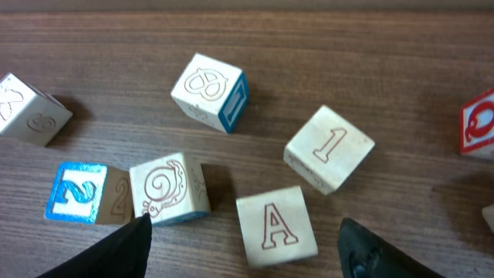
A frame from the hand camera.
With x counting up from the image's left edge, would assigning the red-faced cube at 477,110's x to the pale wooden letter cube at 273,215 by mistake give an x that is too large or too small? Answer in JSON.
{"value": "too large"}

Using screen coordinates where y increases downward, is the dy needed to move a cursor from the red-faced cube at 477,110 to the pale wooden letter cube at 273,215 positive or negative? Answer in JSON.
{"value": "positive"}

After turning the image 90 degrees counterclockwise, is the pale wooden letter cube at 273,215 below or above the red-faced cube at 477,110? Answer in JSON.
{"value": "below"}

